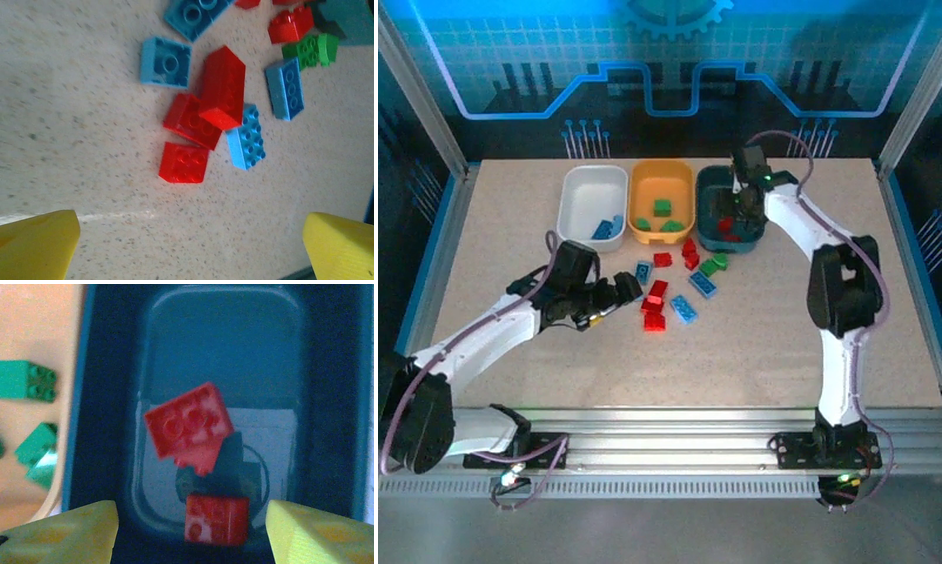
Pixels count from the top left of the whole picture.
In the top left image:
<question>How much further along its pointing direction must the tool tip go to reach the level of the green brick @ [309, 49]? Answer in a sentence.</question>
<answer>Along where the gripper points, the separation between its tips and the green brick @ [309, 49] is 215 millimetres.</answer>
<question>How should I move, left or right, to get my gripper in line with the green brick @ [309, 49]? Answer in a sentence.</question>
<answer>From the hand's current position, the green brick @ [309, 49] is to the right.</answer>
